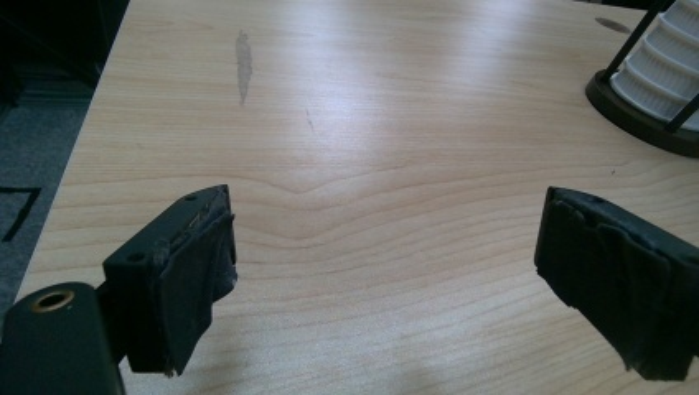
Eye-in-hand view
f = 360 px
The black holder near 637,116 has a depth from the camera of 25.6 centimeters.
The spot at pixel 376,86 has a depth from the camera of 23.6 centimeters.
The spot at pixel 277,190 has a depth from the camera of 15.7 centimeters.
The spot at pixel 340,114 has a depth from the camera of 20.6 centimeters.
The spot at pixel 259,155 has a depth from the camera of 17.0 centimeters.
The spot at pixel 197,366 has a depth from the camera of 10.4 centimeters.
